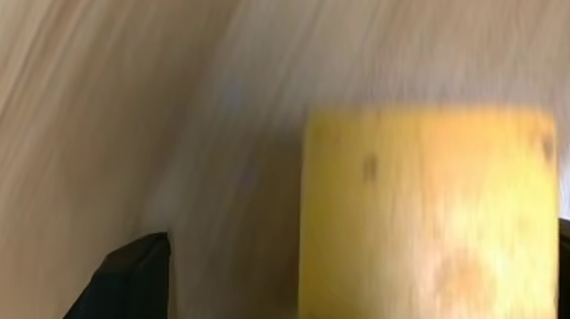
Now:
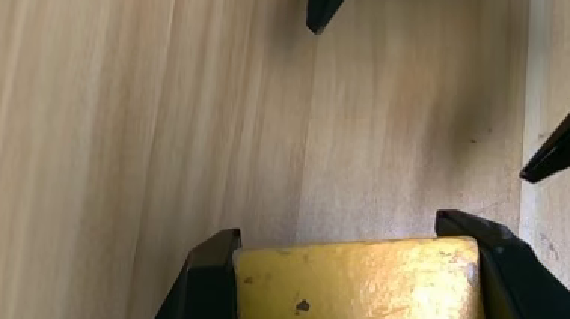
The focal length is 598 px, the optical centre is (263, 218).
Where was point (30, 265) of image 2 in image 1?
out of view
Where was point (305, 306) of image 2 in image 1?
moved
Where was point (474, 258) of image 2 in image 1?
moved
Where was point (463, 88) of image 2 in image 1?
out of view
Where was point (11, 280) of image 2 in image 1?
out of view
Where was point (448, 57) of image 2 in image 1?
out of view
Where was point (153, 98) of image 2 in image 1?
out of view
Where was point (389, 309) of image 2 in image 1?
moved
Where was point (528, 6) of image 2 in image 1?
out of view
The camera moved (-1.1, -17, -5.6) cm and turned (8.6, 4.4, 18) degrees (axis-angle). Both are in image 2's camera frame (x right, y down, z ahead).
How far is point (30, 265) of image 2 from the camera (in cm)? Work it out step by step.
Match in image 1: out of view, so can't triangulate
Estimated depth ≈ 22.3 cm
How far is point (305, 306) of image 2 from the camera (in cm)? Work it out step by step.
Match in image 1: it moved, so can't triangulate
Estimated depth ≈ 10.3 cm
